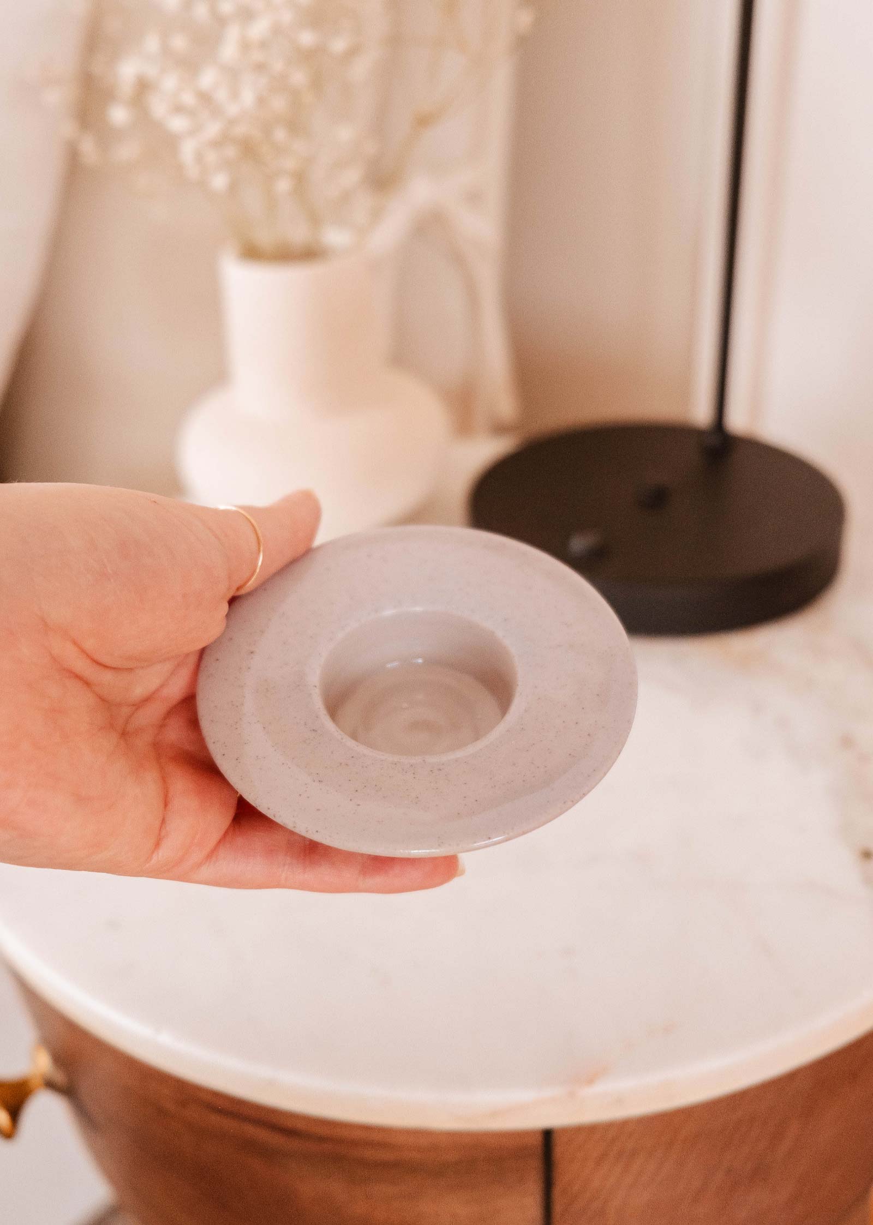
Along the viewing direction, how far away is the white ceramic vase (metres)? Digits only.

0.880

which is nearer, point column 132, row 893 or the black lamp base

point column 132, row 893

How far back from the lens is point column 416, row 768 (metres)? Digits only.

0.599

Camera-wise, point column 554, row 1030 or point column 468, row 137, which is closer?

point column 554, row 1030

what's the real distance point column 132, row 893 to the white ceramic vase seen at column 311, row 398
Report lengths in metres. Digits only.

0.284

